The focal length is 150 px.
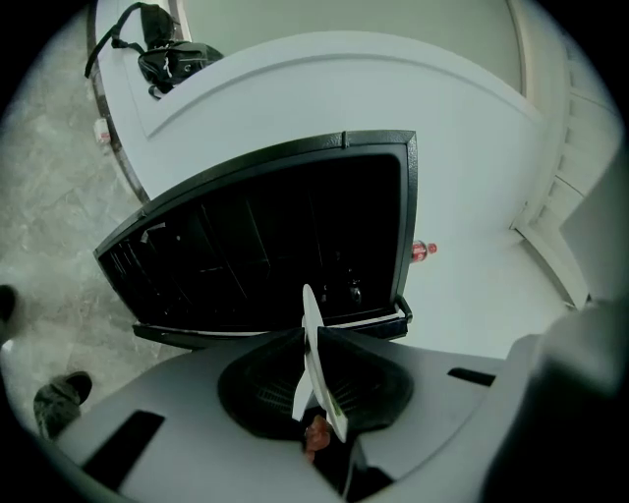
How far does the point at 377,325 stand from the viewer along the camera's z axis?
0.30 m

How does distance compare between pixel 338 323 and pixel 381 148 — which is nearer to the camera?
pixel 381 148

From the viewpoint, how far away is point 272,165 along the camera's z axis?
18.2 cm

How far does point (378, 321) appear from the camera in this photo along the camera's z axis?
311 millimetres

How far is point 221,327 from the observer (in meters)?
0.35

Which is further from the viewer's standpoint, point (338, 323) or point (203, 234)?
point (203, 234)

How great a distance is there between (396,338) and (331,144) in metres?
0.40

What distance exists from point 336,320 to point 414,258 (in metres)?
0.26

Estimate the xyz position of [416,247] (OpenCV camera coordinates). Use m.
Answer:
(0.273, -0.015, 0.353)

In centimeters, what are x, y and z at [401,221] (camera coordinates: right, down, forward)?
(14.6, -5.3, 22.6)

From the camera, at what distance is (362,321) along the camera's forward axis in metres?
0.32

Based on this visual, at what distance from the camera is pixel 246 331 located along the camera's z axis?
0.34 metres

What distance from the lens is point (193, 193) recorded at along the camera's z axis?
191 millimetres

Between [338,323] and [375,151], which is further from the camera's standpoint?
[338,323]

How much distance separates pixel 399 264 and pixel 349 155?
0.22 m

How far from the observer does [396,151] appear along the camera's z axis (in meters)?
0.17

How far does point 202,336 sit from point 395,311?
527 millimetres
